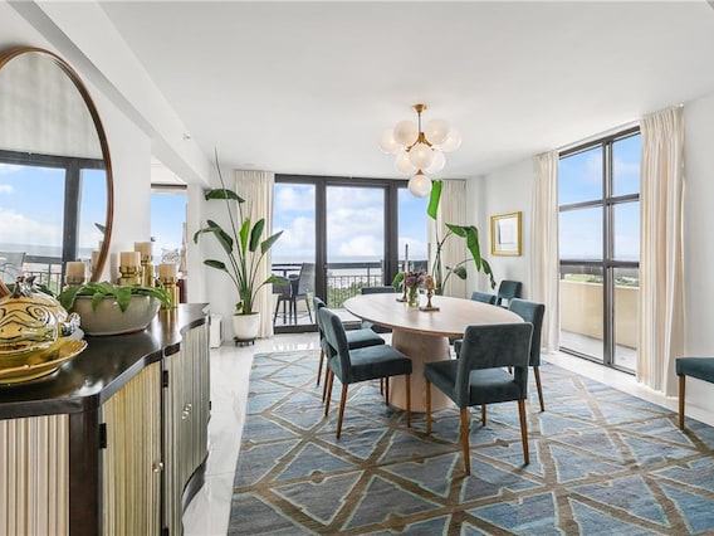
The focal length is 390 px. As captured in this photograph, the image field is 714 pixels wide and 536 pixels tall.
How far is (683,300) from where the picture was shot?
3260 millimetres

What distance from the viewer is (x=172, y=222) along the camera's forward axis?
7148 millimetres

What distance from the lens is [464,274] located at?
19.2ft

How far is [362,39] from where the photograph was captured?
229 cm

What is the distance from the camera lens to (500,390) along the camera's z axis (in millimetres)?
2357

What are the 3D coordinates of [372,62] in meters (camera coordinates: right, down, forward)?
(0.11, -1.34, 2.55)

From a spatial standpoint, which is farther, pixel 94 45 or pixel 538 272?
pixel 538 272

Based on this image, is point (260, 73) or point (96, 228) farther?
point (260, 73)

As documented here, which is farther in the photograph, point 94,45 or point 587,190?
point 587,190

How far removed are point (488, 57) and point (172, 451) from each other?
2767mm

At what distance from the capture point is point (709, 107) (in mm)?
3063

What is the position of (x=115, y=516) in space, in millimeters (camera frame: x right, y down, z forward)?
(-672, 692, 1121)

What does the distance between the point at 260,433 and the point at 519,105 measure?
11.0 feet

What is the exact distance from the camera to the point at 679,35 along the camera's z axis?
7.31ft

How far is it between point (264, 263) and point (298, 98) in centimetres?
310

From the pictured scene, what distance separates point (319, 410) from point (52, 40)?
2.80 meters

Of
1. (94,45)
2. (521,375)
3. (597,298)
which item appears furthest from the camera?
(597,298)

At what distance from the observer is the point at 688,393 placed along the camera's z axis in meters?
3.28

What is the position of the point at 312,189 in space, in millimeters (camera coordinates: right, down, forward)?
(-708, -1263, 6354)

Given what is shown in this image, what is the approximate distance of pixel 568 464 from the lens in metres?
2.32

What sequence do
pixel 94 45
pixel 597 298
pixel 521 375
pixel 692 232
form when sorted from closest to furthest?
pixel 94 45
pixel 521 375
pixel 692 232
pixel 597 298

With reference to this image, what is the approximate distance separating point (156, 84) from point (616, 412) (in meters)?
4.34

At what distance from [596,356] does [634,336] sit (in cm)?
51
